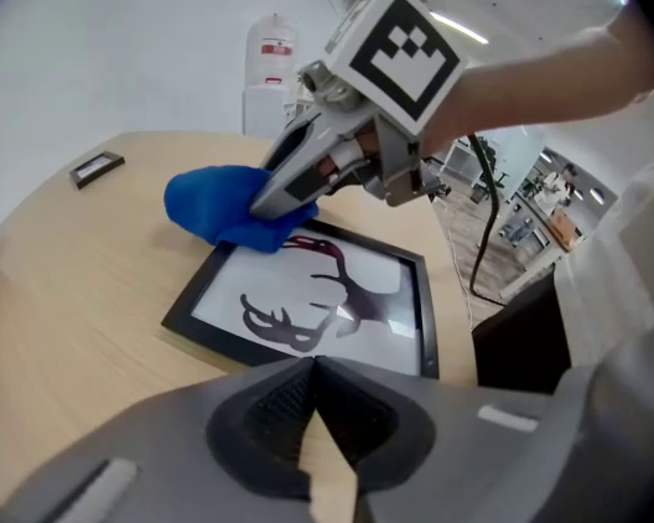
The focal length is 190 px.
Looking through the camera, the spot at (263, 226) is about 6.3 in away.
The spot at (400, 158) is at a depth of 4.5 in.
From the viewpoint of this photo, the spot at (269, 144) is 14.4 in away.
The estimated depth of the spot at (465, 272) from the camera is 62.7 in.
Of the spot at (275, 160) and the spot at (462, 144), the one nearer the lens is the spot at (275, 160).
